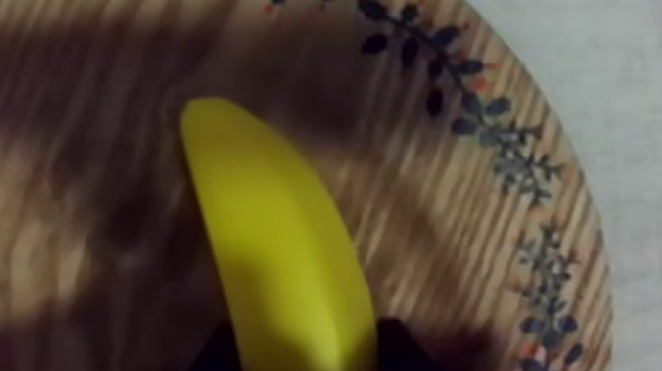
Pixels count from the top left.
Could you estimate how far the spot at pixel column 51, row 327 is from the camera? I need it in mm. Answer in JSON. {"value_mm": 177}
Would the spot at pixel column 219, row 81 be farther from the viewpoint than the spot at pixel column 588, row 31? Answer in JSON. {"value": false}
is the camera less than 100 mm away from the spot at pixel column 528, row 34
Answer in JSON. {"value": false}
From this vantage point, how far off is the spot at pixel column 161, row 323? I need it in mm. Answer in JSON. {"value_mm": 180}
